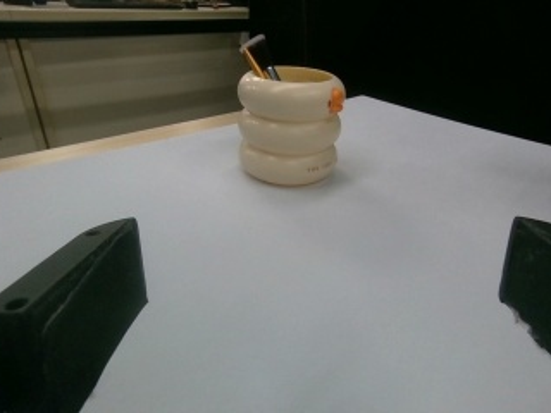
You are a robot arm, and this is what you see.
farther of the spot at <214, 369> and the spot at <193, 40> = the spot at <193, 40>
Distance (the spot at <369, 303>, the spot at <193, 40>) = 165.4 centimeters
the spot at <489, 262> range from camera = 27.6 centimeters
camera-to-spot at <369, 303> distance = 23.5 centimeters
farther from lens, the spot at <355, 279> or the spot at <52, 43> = the spot at <52, 43>
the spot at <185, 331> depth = 21.1 centimeters
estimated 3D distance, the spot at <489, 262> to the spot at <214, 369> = 21.5 centimeters
